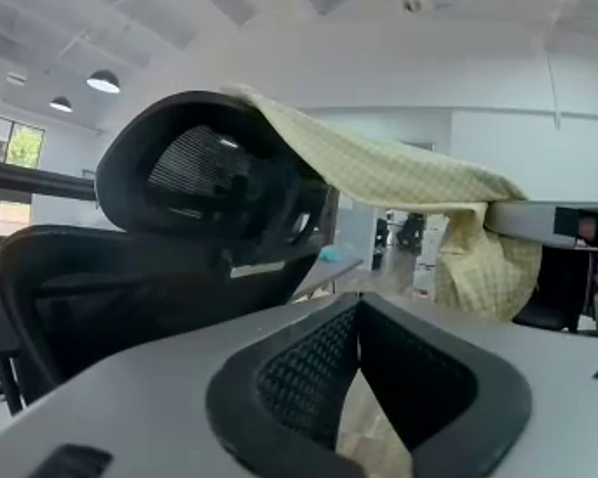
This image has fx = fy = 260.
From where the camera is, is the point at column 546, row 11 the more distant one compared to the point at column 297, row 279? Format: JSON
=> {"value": true}
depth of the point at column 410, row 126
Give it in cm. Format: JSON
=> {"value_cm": 280.8}
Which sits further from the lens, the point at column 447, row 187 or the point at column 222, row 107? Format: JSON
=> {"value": "point at column 222, row 107"}
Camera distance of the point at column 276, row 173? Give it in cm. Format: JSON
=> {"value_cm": 30.8}
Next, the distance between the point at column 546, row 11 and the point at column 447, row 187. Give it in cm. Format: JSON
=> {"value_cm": 353.3}
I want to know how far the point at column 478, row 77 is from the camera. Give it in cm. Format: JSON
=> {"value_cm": 187.4}
